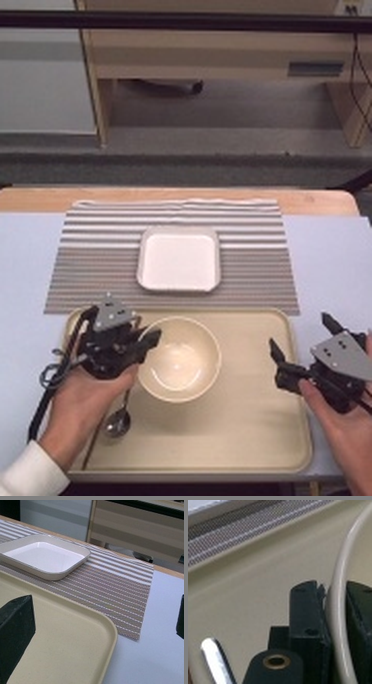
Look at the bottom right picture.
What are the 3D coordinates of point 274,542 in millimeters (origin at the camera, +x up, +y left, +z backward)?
(32, 3, -213)

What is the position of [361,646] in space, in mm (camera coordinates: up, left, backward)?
(-12, -19, -74)

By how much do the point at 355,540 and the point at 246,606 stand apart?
4.26 inches

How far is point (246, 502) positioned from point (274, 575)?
0.210 ft

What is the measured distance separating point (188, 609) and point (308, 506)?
4.69 inches

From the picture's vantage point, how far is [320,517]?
0.746ft

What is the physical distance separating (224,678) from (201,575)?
61 mm

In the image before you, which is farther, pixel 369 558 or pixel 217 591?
pixel 217 591

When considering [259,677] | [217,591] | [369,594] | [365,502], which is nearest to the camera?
[259,677]

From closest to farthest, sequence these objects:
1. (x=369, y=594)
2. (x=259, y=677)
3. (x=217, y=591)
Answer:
(x=259, y=677) < (x=369, y=594) < (x=217, y=591)

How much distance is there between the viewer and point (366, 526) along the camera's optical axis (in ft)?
0.32

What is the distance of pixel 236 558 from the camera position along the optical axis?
0.20 meters

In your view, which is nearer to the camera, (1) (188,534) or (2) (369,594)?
(2) (369,594)

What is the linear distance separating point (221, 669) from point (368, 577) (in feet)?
0.29

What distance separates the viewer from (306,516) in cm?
21.9

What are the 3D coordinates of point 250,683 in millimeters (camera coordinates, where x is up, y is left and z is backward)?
(-18, 6, -65)

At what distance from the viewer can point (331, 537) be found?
0.749 ft

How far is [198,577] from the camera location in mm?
191

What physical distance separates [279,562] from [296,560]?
0.01 metres

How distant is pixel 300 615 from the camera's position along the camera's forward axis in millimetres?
84

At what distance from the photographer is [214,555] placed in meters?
0.19

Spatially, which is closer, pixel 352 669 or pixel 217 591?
pixel 352 669

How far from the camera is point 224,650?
0.570ft
